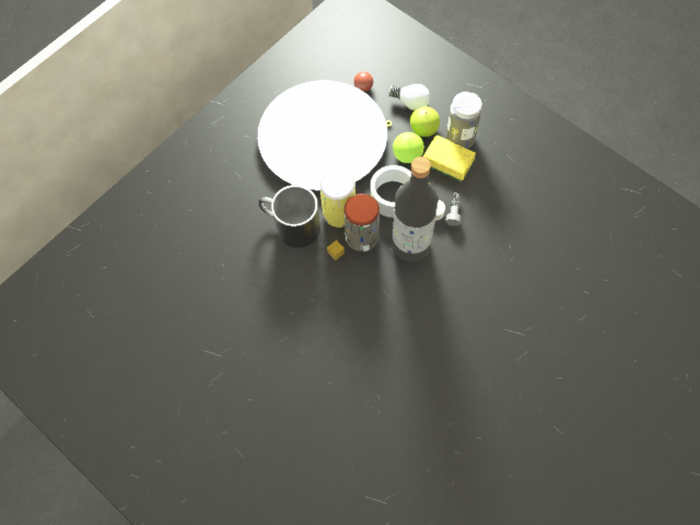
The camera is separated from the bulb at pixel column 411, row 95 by 1.57 m.
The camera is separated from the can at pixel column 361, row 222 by 1.37 m.
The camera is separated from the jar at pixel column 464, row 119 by 1.47 m.
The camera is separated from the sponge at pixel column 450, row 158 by 1.53 m.
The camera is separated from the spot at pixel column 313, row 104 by 1.62 m.
